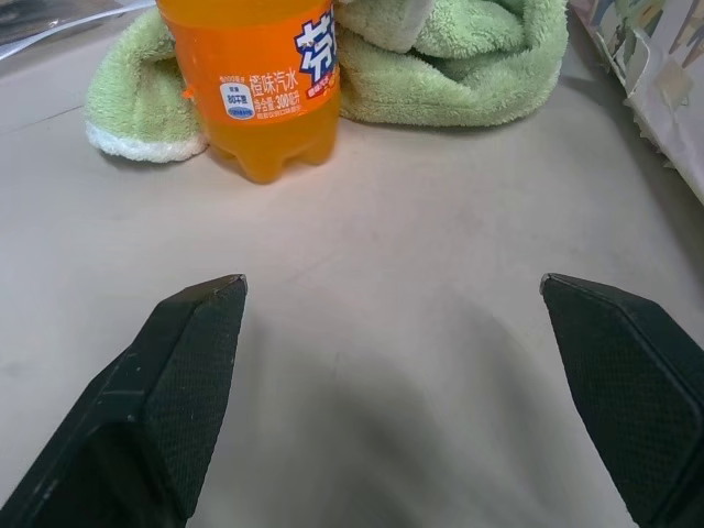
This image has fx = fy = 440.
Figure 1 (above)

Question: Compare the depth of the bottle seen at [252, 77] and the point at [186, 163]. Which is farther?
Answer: The point at [186, 163].

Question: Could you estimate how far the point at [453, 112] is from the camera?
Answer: 182 millimetres.

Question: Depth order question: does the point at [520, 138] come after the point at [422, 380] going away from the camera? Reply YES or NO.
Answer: YES.

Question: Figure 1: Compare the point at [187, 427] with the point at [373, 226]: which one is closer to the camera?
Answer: The point at [187, 427].

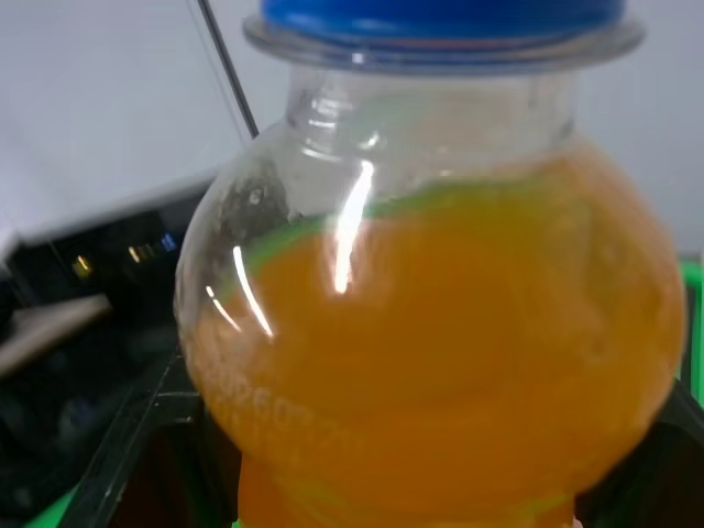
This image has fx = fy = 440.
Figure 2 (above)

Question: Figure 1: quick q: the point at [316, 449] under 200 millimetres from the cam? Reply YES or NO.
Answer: YES.

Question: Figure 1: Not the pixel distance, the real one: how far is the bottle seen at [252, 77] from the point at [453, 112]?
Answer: 86 millimetres.

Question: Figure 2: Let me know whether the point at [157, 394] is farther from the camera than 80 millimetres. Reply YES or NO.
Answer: NO.

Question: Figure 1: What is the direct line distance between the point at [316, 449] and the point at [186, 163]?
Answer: 129 millimetres.

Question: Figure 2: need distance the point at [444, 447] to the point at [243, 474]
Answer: 33 millimetres.

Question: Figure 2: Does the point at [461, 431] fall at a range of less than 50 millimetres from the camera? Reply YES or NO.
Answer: NO.

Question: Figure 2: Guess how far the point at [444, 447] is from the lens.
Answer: 66 millimetres.

